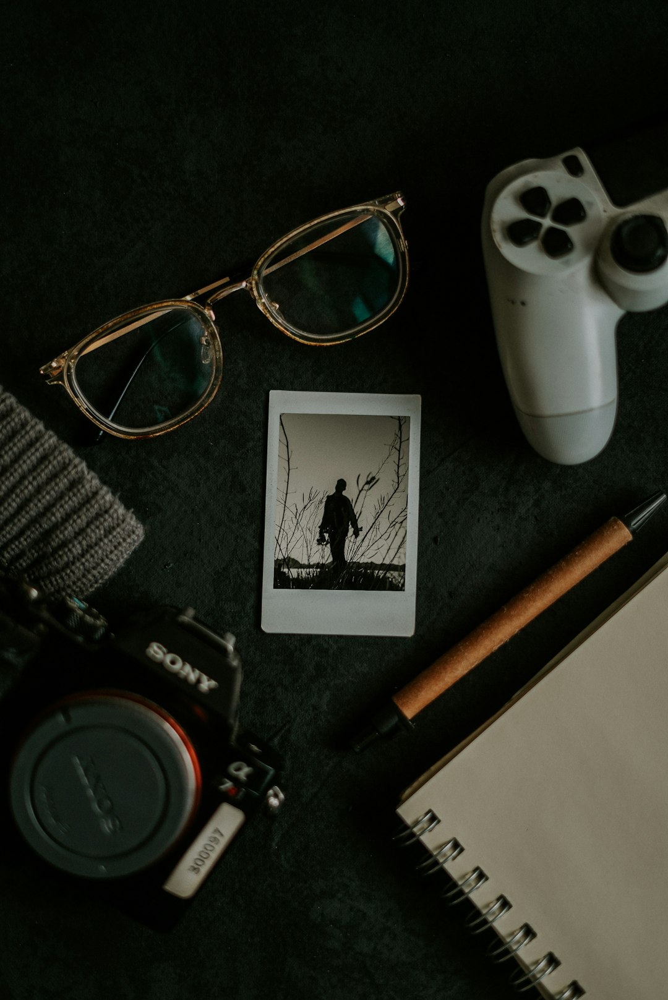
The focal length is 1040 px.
The actual length of the eyeglasses is close to 130 mm.
Judging true size, the larger of the cork pen barrel and the controller grip @ <557, 359> is the cork pen barrel.
The real-world width of the controller grip @ <557, 359> is close to 37 mm.
Measured end to end, the gold eyeglass frame is approximately 130 mm.
To grasp the cork pen barrel, the gripper must open about 9 mm.
From the camera's viewpoint, the closer of the camera lens cap and the eyeglasses is the camera lens cap.
